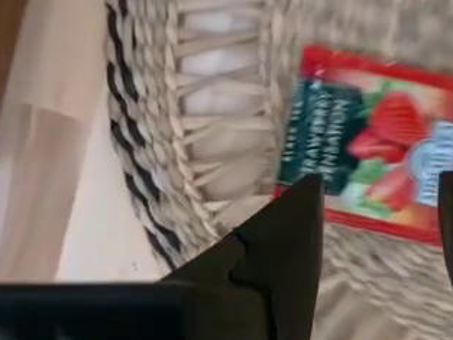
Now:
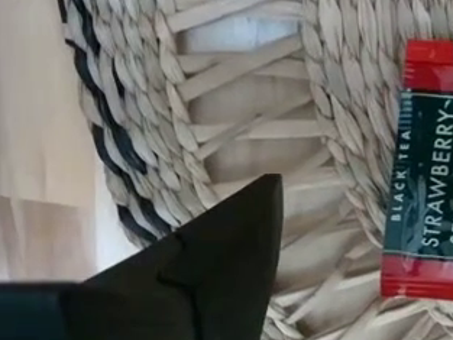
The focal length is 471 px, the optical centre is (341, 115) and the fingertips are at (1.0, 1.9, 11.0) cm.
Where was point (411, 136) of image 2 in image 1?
[303, 105]
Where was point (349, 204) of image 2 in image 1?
[268, 144]
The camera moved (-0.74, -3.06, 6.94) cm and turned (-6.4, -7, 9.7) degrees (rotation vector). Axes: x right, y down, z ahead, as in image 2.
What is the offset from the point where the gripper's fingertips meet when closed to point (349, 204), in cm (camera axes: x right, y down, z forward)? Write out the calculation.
Match in image 1: (268, 144)
Lens distortion: small
With the camera's turn undone = (268, 144) rotated by (6.4, 7, -9.7) degrees = (327, 98)
Disparity in y = 98 − 204 = -106 px
Pixels from centre = 98 − 115 = -17 px
Depth = (focal length × move down − pixels from centre × move ahead) / disparity = (471 × (-3.06) − (-17) × 6.94) / (-106) = (-1441.26 − (-117.98)) / (-106) = -1323.28 / (-106) = 12.5 cm
Right of the camera = (x − centre x) × depth / focal length = (349 − 341) × 12.5 / 471 = 0.2 cm
Down from the camera = (y − centre y) × depth / focal length = (204 − 115) × 12.5 / 471 = 2.4 cm
Offset = (right, down, depth) − fingertips = (0.2, 2.4, 12.5) − (1.0, 1.9, 11.0) = (-0.8, 0.5, 1.5) cm
Would closing now pinch that exact spot? maybe
